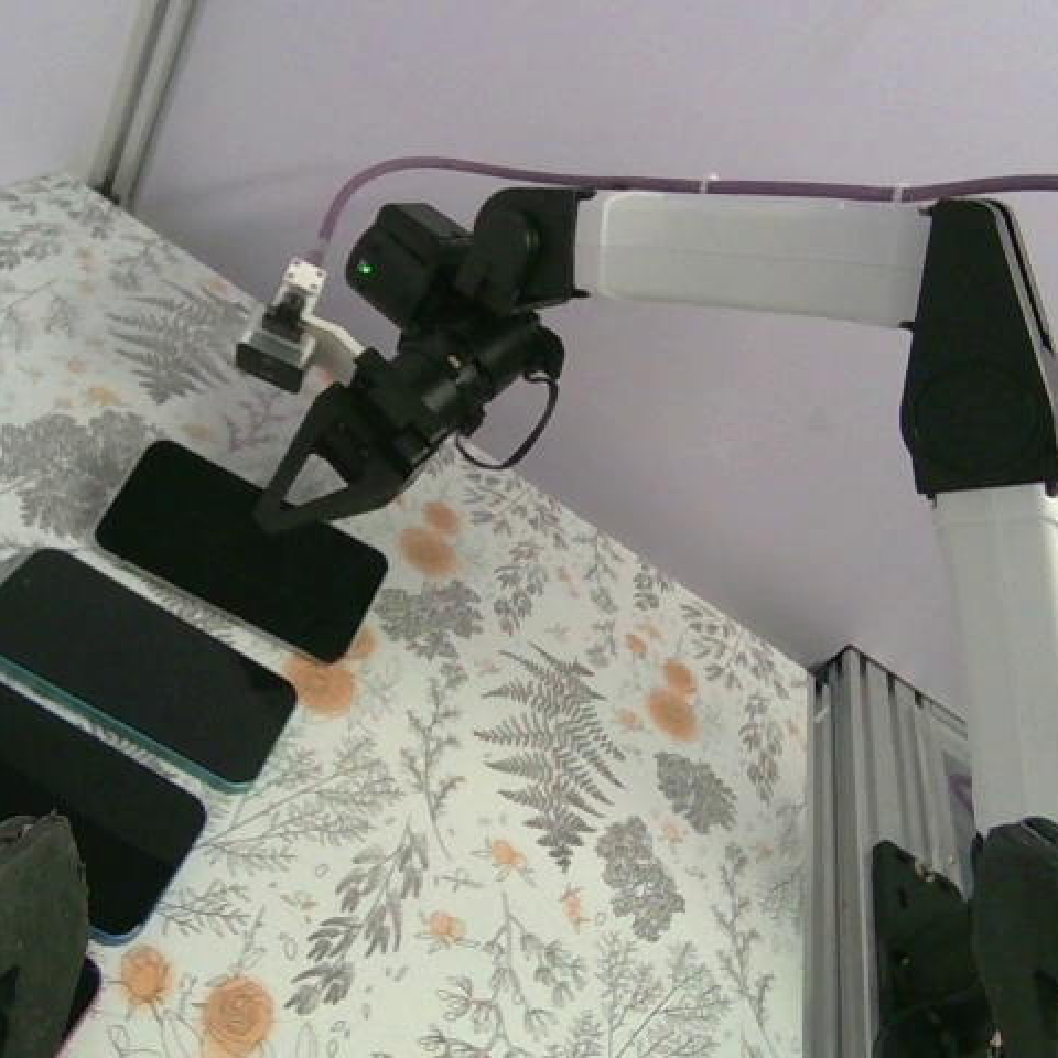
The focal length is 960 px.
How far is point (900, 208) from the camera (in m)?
0.427
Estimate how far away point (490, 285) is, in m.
0.527
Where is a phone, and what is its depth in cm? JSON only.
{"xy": [292, 583], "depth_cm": 53.2}
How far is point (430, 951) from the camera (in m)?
0.429
